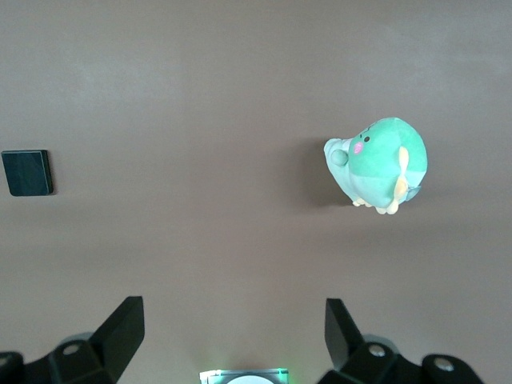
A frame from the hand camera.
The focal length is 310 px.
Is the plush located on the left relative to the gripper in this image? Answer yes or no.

No

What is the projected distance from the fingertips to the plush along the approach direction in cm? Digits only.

25.3

